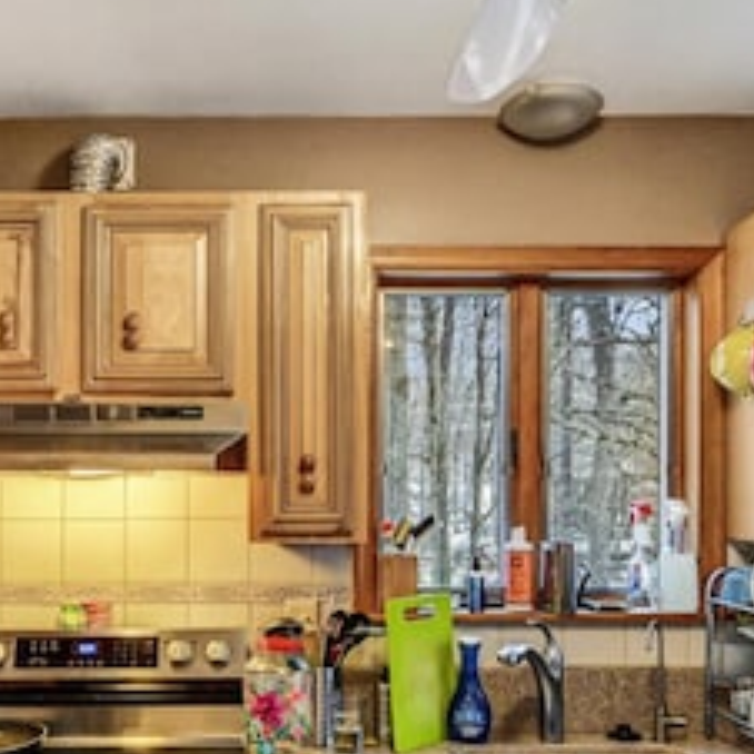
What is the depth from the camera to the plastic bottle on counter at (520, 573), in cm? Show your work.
Opposite edges: (520, 525), (518, 609)
Physical size parallel to the image plane ≈ 21.8 cm
Size in the image = √((520 - 518)² + (609 - 525)²) = 84 px
Focal length ≈ 990 px
Distance from the camera = focal length · physical size / size in the image = 990 · 21.8 / 84 = 256.9 cm
